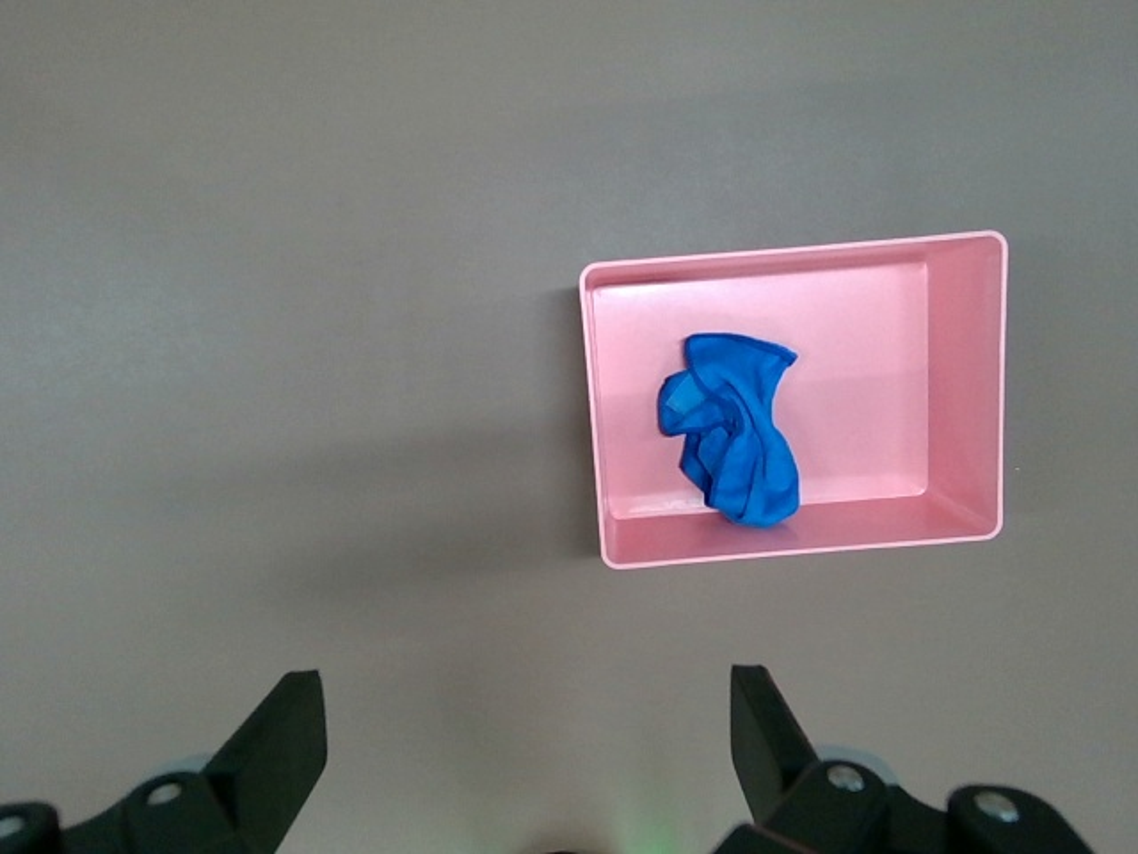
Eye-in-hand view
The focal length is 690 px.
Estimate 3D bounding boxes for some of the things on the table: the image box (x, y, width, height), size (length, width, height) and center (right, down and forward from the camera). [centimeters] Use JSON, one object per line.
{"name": "pink plastic bin", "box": [580, 231, 426, 337], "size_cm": [32.8, 25.2, 8.1], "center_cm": [18.3, -2.3, 58.5]}

